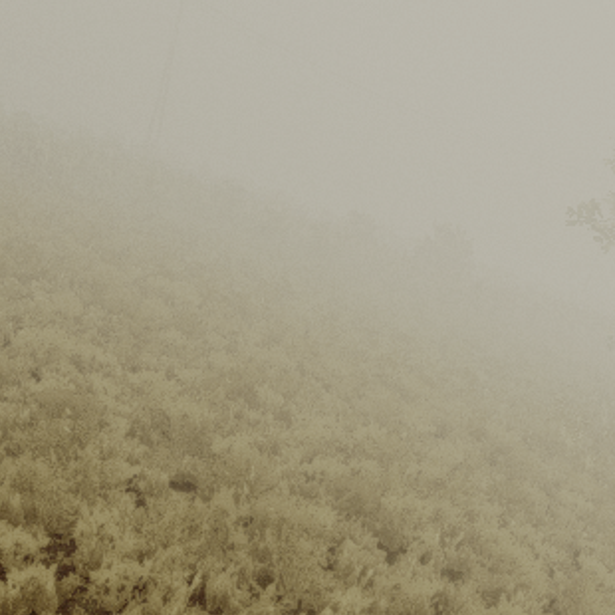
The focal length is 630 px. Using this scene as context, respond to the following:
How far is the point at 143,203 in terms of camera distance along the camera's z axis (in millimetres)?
25298

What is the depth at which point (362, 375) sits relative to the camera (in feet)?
40.6

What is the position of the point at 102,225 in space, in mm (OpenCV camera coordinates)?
(-5522, -2163, 18320)

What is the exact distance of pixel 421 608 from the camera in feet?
19.7

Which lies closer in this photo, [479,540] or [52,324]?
[479,540]

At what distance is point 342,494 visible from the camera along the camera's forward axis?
25.6ft

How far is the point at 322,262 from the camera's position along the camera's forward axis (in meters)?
26.5

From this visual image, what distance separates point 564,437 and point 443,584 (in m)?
7.47

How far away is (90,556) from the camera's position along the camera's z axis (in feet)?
17.8

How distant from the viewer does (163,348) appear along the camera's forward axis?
1055 cm

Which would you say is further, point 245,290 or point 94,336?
point 245,290

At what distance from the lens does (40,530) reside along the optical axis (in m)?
5.45

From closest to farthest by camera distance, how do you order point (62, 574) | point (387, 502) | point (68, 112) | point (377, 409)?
point (62, 574), point (387, 502), point (377, 409), point (68, 112)

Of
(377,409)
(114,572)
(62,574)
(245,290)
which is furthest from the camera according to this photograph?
(245,290)

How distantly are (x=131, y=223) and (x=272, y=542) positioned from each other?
1535 cm

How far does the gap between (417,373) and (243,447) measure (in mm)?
7102

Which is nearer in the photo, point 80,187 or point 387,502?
point 387,502

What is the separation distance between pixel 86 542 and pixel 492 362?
14459 mm

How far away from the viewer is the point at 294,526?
6.18 m

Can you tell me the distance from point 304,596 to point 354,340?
9.91 m

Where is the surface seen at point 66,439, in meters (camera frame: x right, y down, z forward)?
(-2.39, 1.35, 6.56)

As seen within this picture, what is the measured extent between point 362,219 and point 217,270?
67.8 feet
